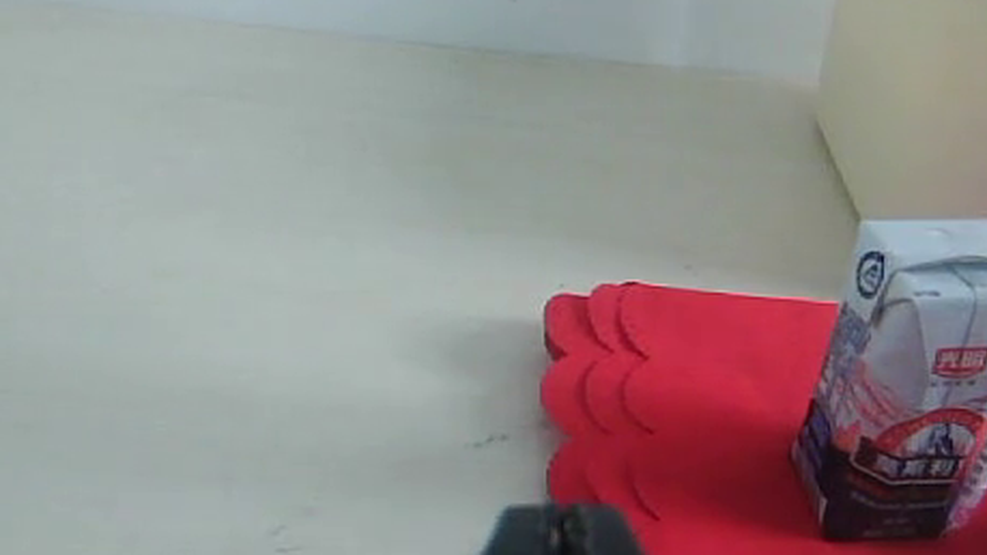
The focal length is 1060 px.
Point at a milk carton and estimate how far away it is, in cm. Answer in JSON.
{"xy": [947, 336], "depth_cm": 29.6}
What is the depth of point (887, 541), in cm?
35.1
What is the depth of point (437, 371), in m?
0.418
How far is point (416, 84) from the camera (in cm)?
63.0
